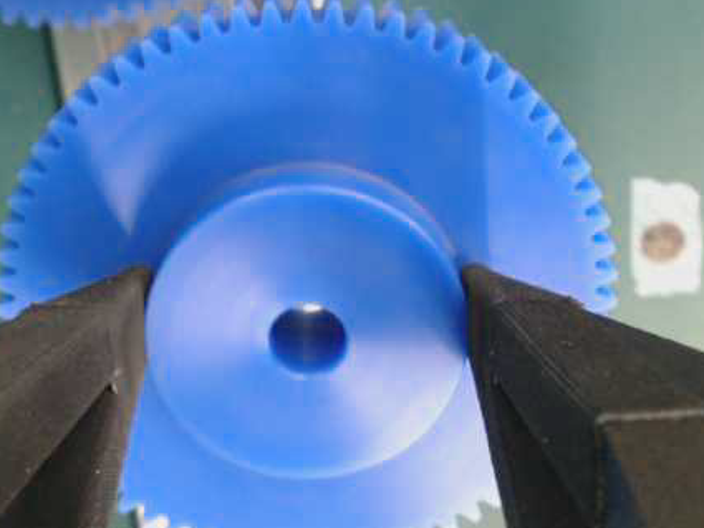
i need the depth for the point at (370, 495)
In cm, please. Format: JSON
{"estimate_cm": 18.0}
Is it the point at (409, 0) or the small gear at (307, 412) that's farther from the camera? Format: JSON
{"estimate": "point at (409, 0)"}
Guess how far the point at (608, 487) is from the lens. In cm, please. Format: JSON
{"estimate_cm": 9.4}
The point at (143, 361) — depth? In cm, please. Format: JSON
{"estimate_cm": 16.1}
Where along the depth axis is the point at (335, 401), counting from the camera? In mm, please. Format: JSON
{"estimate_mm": 164}
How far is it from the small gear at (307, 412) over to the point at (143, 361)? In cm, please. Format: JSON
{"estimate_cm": 2.6}
